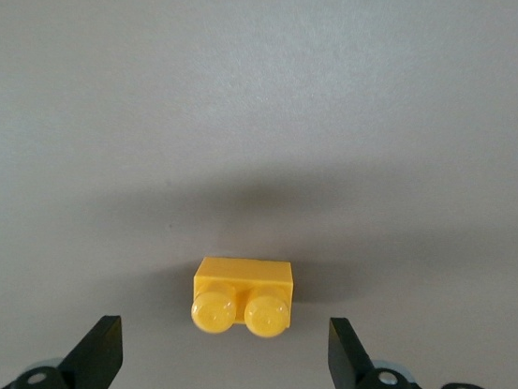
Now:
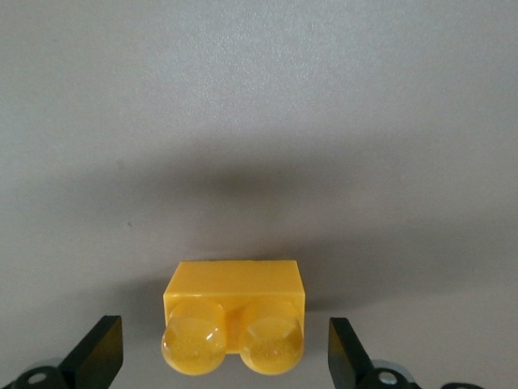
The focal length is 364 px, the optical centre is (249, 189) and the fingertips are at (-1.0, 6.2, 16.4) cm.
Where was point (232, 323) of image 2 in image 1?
[240, 300]
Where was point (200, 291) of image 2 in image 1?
[219, 277]
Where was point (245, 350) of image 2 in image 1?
[249, 317]
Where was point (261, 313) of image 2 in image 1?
[262, 294]
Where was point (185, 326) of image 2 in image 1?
[208, 298]
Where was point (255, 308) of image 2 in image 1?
[258, 290]
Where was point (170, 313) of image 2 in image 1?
[197, 290]
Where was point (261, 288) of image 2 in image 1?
[263, 277]
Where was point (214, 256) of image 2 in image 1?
[230, 254]
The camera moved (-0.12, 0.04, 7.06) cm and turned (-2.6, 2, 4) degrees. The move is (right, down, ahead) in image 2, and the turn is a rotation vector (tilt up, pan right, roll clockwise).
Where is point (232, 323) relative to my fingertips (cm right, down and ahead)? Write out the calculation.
Match in image 1: (240, 300)
Lens distortion: small
Without the rotation = (240, 300) rotated by (2.6, -2, -4) degrees = (235, 283)
Disparity in y = 283 − 323 = -40 px
Pixels from centre = 283 − 189 = 94 px
Depth = (focal length × move down − pixels from centre × move ahead) ÷ disparity = (364 × 0.04 − 94 × 7.06) ÷ (-40) = (14.56 − 663.64) ÷ (-40) = -649.08 ÷ (-40) = 16.2 cm
Right of the camera = (x − centre x) × depth ÷ focal length = (232 − 249) × 16.2 ÷ 364 = -0.8 cm
Down from the camera = (y − centre y) × depth ÷ focal length = (323 − 189) × 16.2 ÷ 364 = 6.0 cm
From the fingertips = (right, down, depth) − fingertips = (-0.8, 6.0, 16.2) − (-1.0, 6.2, 16.4) = (0.2, -0.2, -0.2) cm
Between the fingers? yes
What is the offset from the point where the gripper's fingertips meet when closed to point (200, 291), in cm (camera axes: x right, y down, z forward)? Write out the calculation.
Match in image 1: (219, 277)
Lens distortion: small
Without the rotation = (219, 277) rotated by (2.6, -2, -4) degrees = (212, 262)
Disparity in y = 262 − 291 = -29 px
Pixels from centre = 262 − 189 = 73 px
Depth = (focal length × move down − pixels from centre × move ahead) ÷ disparity = (364 × 0.04 − 73 × 7.06) ÷ (-29) = (14.56 − 515.38) ÷ (-29) = -500.82 ÷ (-29) = 17.3 cm
Right of the camera = (x − centre x) × depth ÷ focal length = (200 − 249) × 17.3 ÷ 364 = -2.3 cm
Down from the camera = (y − centre y) × depth ÷ focal length = (291 − 189) × 17.3 ÷ 364 = 4.8 cm
From the fingertips = (right, down, depth) − fingertips = (-2.3, 4.8, 17.3) − (-1.0, 6.2, 16.4) = (-1.3, -1.4, 0.9) cm
Between the fingers? maybe
